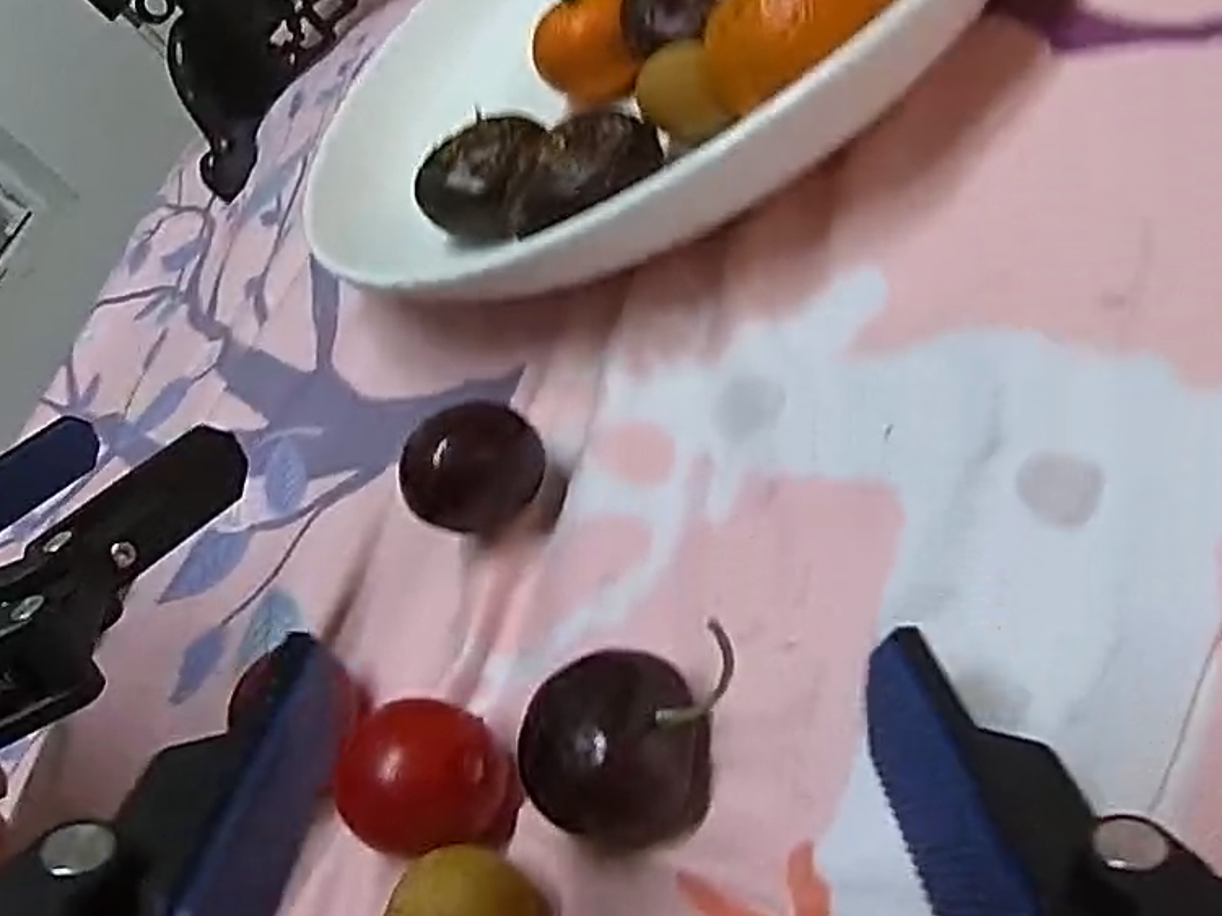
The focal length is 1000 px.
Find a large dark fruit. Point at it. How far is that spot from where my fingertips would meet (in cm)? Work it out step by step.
Where the fingertips would meet: at (615, 670), depth: about 12.9 cm
Large dark fruit: at (615, 729), depth: about 14.4 cm
Ahead = object depth - fingertip depth = 14.4 - 12.9 = 1.5 cm
Right of the fingertips: about 0.0 cm
Down from the fingertips: about 1.3 cm
Total distance = sqrt(ahead^2 + right^2 + down^2) = sqrt(1.5^2 + 0.0^2 + 1.3^2) = 2.0 cm
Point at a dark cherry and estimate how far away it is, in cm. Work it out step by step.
Position in the image: (471, 472)
Edge pixels: (420, 519), (522, 416)
Size in the image = sqrt((522 - 420)^2 + (519 - 416)^2) = 145 px
Physical size: about 3.0 cm
Distance = focal length * physical size / size in the image = 1000 * 3.0 / 145 = 20.7 cm
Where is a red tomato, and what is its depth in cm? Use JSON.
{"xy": [425, 773], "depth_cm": 15.9}
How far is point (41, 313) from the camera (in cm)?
125.8
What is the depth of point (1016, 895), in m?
0.071
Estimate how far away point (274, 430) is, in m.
0.306
